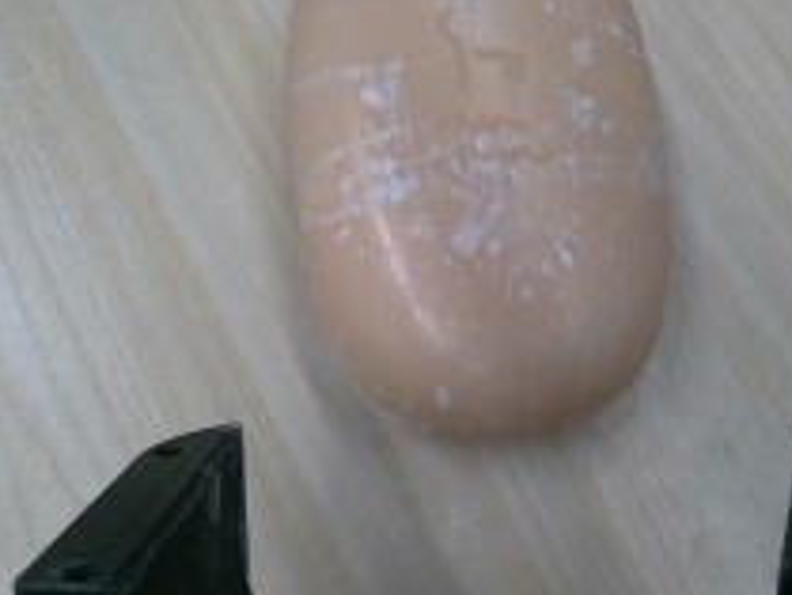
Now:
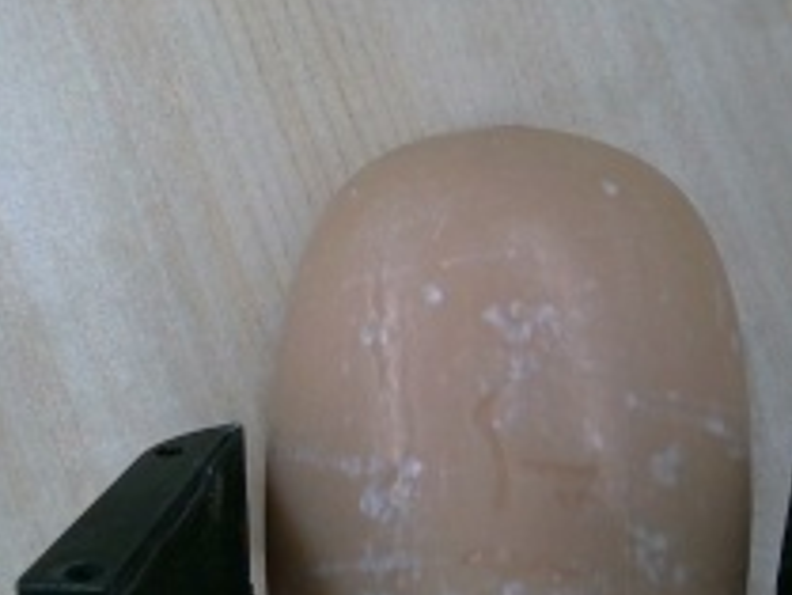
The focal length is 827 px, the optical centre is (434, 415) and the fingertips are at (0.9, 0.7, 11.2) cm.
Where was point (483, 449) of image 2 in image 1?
[445, 46]
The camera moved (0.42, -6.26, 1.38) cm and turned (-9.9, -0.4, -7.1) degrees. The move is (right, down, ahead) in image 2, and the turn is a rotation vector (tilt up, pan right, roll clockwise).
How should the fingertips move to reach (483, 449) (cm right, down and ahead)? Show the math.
Same point in image 1: (445, 46)
Lens distortion: small
Corrected for the turn = (445, 46) rotated by (9.9, 0.4, 7.1) degrees = (512, -136)
Parallax in y = -136 - 449 = -585 px
Pixels from centre = -136 - 415 = -551 px
Depth = (focal length * move down - pixels from centre * move ahead) / parallax = (827 * (-6.26) - (-551) * 1.38) / (-585) = (-5177.02 - (-760.38)) / (-585) = -4416.64 / (-585) = 7.5 cm
Right of the camera = (x - centre x) * depth / focal length = (483 - 434) * 7.5 / 827 = 0.4 cm
Down from the camera = (y - centre y) * depth / focal length = (449 - 415) * 7.5 / 827 = 0.3 cm
From the fingertips = (right, down, depth) - fingertips = (0.4, 0.3, 7.5) - (0.9, 0.7, 11.2) = (-0.5, -0.4, -3.7) cm
Between the fingers? maybe
